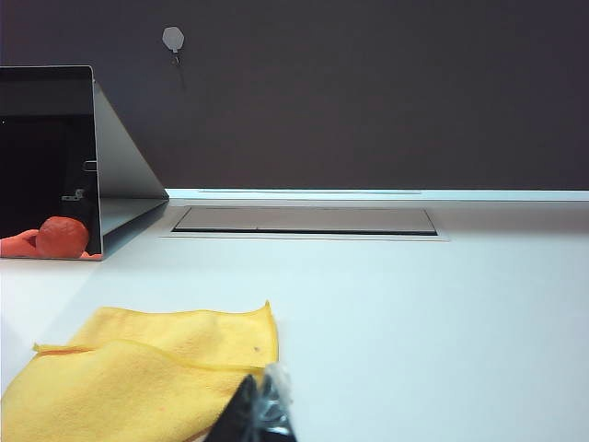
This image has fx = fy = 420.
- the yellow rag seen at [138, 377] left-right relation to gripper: Left.
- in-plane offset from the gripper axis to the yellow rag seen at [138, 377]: Left: 110 mm, down: 173 mm.
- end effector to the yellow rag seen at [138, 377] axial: 135 mm.
